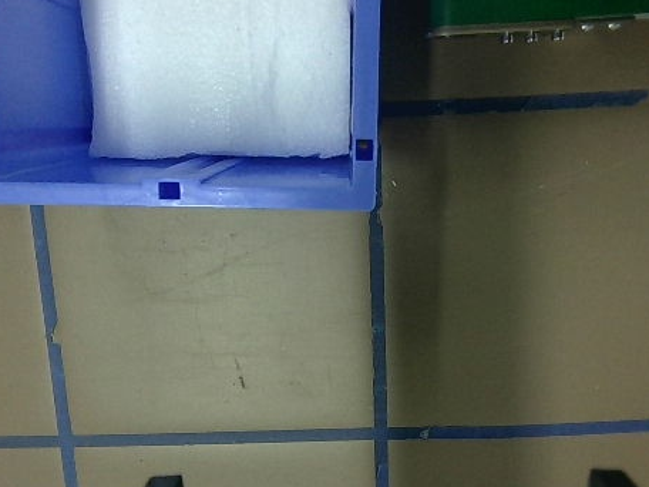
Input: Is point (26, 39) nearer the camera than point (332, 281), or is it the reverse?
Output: Point (26, 39)
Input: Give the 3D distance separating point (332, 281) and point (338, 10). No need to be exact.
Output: 0.18 m
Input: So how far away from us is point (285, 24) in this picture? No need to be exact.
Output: 0.41 m
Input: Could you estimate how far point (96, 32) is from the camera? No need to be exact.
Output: 0.41 m
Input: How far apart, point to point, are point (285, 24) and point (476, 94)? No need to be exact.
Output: 0.14 m
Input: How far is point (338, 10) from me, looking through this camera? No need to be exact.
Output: 0.40 m
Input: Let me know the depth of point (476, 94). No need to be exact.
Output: 0.44 m
